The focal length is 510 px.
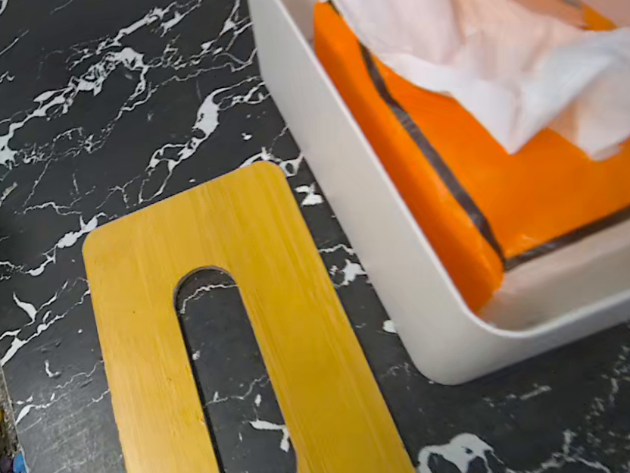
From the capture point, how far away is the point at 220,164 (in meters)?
0.307

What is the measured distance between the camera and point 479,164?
0.699ft

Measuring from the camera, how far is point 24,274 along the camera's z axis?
27.6 centimetres

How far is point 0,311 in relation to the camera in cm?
26.7

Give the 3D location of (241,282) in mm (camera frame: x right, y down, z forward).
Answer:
(-40, 23, 274)

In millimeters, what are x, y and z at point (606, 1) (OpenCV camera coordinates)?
(109, -88, 253)

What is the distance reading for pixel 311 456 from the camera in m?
0.242

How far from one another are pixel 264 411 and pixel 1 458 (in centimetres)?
15.1

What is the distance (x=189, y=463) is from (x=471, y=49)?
0.203m

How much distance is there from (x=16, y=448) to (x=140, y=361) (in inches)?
3.56

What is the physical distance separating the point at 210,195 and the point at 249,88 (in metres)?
0.076

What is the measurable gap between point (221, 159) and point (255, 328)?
0.332ft

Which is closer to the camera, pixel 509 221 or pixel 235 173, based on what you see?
pixel 509 221

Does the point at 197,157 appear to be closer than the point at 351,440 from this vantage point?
No

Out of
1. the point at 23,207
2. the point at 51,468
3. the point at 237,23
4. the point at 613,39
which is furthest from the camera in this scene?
the point at 237,23

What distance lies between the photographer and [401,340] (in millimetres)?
261

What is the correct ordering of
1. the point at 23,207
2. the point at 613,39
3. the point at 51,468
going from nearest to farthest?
the point at 613,39
the point at 51,468
the point at 23,207

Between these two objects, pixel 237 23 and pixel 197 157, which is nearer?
pixel 197 157

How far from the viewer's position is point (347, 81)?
24.5cm

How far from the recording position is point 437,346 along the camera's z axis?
8.45 inches

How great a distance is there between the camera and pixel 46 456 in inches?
9.32

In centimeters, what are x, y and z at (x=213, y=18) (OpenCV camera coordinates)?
(-7.1, -14.2, 35.3)

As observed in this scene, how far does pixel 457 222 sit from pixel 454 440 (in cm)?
9.5
